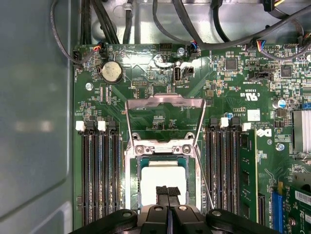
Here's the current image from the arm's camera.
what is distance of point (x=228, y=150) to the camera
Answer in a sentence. In this image, the depth of point (x=228, y=150) is roughly 19.1 centimeters.
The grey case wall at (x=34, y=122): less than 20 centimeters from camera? yes
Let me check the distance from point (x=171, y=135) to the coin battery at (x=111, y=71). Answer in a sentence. The distance separating point (x=171, y=135) and the coin battery at (x=111, y=71) is roughly 8.8 centimeters.
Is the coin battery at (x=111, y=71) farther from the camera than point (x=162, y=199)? yes
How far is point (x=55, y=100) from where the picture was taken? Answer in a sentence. The depth of point (x=55, y=100) is 16.5 centimeters.
